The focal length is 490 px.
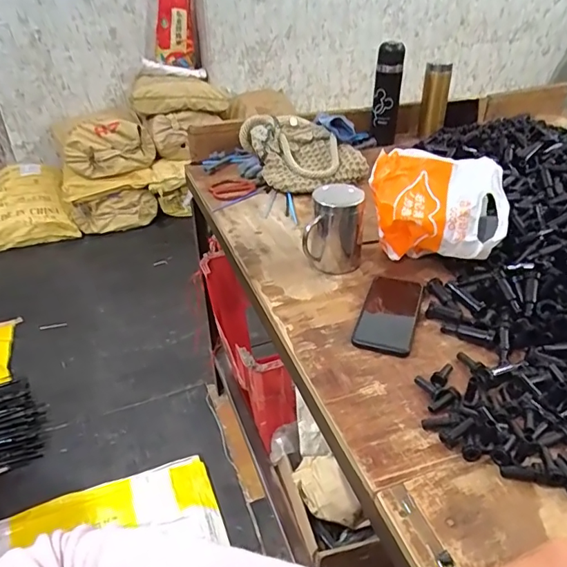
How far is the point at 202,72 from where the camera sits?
2315 millimetres

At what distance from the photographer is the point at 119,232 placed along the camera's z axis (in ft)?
7.365

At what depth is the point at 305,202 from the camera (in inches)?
37.33

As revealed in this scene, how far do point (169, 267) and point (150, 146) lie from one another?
0.526m

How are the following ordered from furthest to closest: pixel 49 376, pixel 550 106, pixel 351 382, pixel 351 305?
pixel 49 376 > pixel 550 106 > pixel 351 305 > pixel 351 382

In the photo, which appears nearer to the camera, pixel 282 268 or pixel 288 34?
pixel 282 268

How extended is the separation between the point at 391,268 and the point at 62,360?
4.270ft

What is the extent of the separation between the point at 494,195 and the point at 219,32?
2.059 m

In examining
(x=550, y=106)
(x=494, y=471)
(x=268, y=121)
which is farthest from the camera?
(x=550, y=106)

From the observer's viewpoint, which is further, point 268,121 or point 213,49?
point 213,49

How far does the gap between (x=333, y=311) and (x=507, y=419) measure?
25.7cm

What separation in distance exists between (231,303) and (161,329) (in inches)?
23.28

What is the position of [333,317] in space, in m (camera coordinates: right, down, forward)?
(0.069, 0.046, 0.666)

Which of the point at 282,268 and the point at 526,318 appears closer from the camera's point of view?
the point at 526,318

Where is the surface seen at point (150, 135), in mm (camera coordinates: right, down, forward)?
(-573, -642, 2096)

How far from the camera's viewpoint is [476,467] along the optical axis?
473mm

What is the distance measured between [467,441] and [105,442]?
116.7 cm

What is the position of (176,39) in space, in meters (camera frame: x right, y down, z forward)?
(-0.516, -1.179, 2.338)

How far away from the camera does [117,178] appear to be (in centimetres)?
216.9

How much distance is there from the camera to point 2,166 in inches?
89.81

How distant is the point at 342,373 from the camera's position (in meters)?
0.577

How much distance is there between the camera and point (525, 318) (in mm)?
618

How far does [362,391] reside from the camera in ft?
1.824
